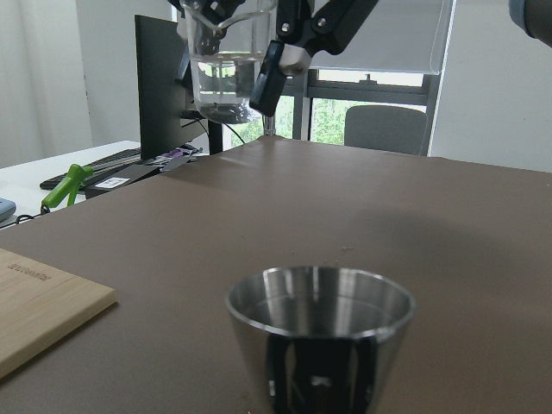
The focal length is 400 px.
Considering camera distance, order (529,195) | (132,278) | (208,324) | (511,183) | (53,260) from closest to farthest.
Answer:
1. (208,324)
2. (132,278)
3. (53,260)
4. (529,195)
5. (511,183)

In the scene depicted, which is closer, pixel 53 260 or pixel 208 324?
pixel 208 324

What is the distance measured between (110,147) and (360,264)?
4.490 feet

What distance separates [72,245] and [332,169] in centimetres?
66.7

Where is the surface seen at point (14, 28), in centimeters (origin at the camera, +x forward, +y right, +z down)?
(213.6, -140.7, -96.9)

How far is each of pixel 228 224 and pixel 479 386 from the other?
0.45 meters

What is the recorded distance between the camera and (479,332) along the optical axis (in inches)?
17.43

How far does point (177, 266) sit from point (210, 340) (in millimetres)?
163

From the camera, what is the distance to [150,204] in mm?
770

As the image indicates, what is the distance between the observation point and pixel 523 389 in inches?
14.42

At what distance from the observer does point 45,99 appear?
2.29m

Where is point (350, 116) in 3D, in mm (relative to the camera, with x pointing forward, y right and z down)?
(2289, 423, -532)

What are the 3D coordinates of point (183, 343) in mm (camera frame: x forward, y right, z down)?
(409, -95, 137)

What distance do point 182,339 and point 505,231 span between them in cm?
59.2

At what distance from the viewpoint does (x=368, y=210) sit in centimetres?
78.8

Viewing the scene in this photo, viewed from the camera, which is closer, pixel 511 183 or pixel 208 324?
pixel 208 324

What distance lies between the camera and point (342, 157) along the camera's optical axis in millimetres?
1193

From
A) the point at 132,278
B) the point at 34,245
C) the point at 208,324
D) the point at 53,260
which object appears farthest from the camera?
the point at 34,245

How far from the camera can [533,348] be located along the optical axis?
42.0 cm

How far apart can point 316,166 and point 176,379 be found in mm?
786

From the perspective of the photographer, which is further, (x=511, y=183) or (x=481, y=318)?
(x=511, y=183)

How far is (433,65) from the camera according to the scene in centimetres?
224.3

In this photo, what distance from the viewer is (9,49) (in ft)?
7.05
